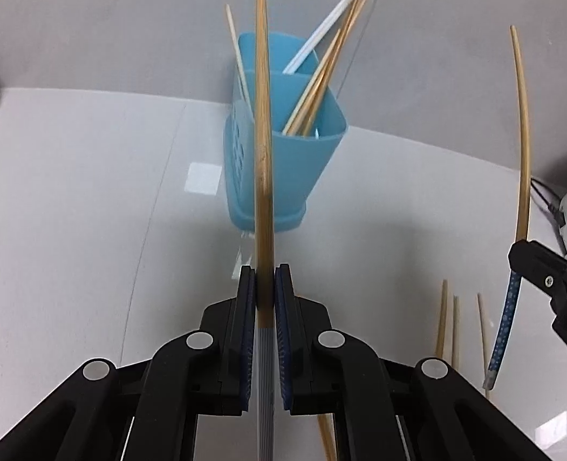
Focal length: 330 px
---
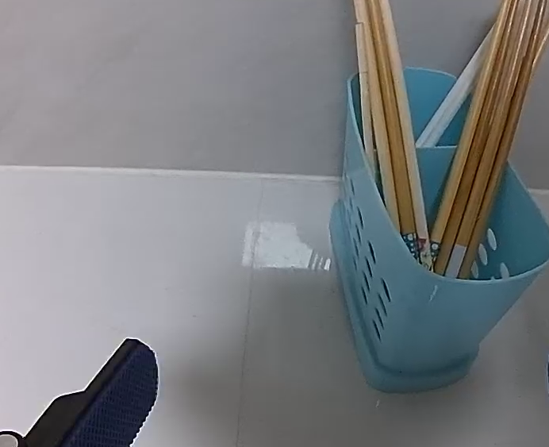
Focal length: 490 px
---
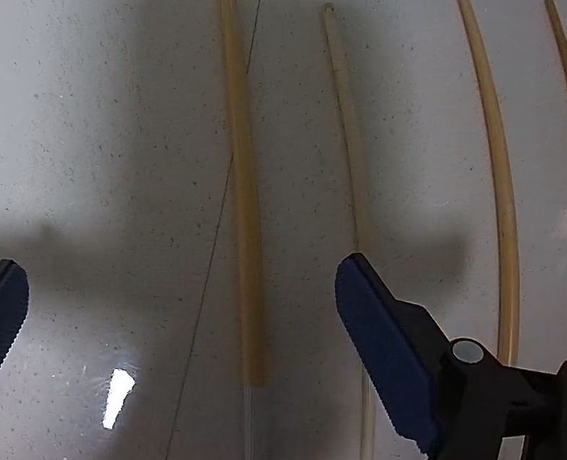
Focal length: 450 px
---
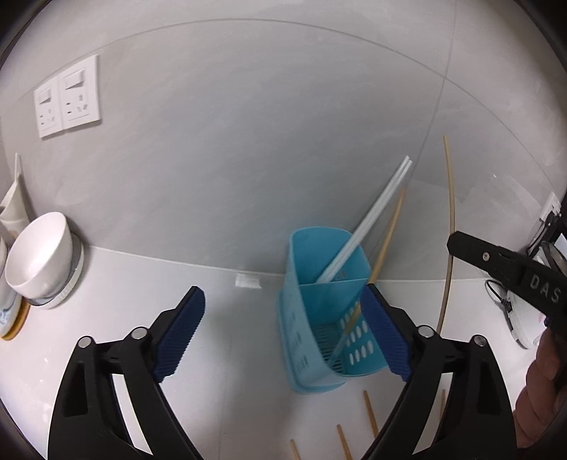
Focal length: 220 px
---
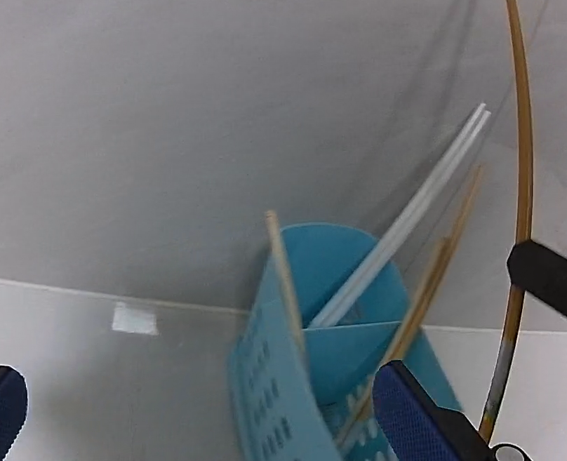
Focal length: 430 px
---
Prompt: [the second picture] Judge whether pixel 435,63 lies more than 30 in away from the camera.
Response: No

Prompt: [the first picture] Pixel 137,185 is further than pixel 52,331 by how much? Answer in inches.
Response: Roughly 3.6 in

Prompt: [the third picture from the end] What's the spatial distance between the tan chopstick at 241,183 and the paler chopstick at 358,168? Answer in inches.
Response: Roughly 1.3 in

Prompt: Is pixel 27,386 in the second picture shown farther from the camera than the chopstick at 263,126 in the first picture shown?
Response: Yes

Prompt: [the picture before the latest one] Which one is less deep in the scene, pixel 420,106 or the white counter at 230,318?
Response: Pixel 420,106

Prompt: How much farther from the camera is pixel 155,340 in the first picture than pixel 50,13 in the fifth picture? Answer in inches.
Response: 3.1 in

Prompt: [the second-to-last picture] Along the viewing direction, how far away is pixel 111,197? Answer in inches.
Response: Roughly 9.3 in

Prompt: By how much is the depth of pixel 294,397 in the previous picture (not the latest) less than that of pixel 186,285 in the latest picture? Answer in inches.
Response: 4.8 in

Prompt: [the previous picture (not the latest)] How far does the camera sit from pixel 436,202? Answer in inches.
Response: Roughly 9.5 in

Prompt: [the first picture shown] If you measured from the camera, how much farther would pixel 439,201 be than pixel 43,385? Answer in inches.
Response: Roughly 8.3 in

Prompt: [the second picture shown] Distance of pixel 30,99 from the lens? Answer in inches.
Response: Roughly 13.9 in

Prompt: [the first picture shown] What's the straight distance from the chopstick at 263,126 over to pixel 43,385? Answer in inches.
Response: Roughly 10.7 in

